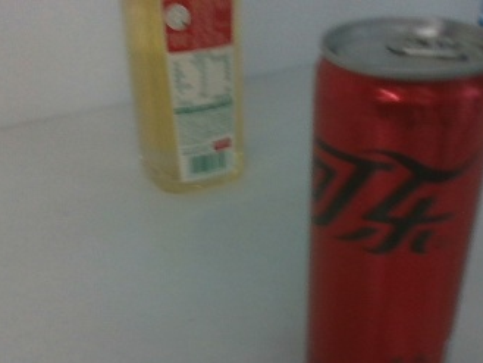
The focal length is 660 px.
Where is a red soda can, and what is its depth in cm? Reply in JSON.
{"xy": [410, 71], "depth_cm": 17.7}
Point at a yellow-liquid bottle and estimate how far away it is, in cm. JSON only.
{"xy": [184, 53], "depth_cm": 38.0}
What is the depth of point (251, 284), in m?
0.35
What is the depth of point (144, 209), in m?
0.42
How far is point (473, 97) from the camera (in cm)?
17.9
